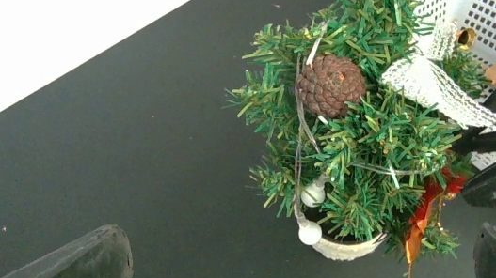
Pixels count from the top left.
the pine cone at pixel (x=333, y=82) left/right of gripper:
Right.
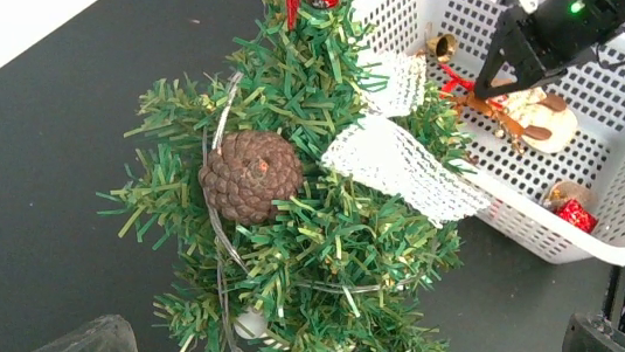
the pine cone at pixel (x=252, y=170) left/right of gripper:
Left.
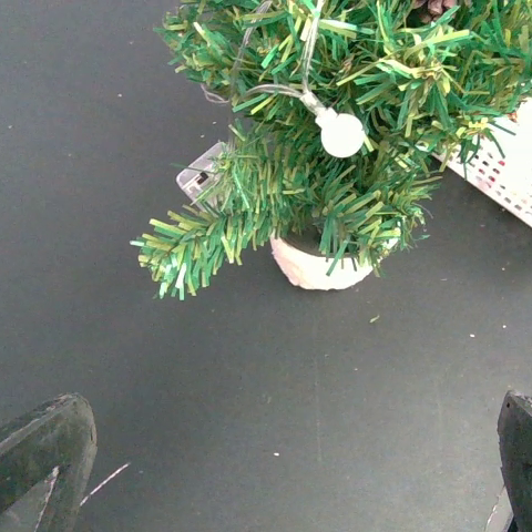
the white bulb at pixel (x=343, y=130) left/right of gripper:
Right.
